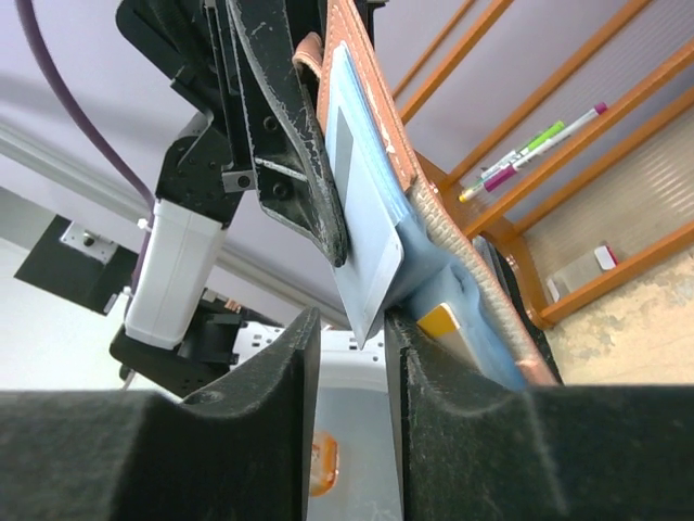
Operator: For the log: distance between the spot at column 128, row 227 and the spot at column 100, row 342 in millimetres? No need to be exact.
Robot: 1938
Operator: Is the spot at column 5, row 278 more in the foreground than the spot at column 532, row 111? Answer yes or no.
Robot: no
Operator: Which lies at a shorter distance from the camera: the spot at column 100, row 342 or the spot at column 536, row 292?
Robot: spot at column 536, row 292
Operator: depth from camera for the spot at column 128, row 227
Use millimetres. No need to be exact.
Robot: 972
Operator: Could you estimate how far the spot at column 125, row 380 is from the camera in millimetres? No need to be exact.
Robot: 1147
